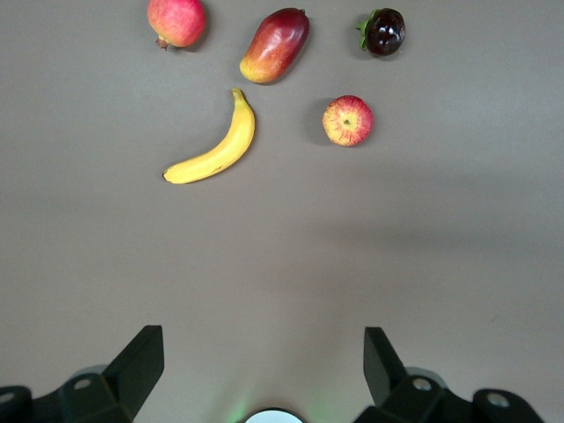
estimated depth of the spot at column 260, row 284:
63.8 centimeters
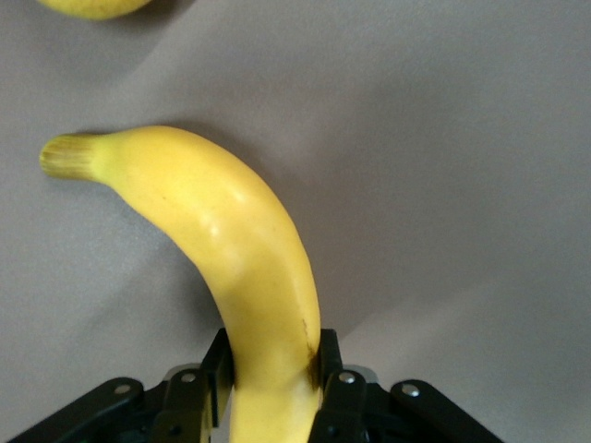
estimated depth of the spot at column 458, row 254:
16.8 centimeters
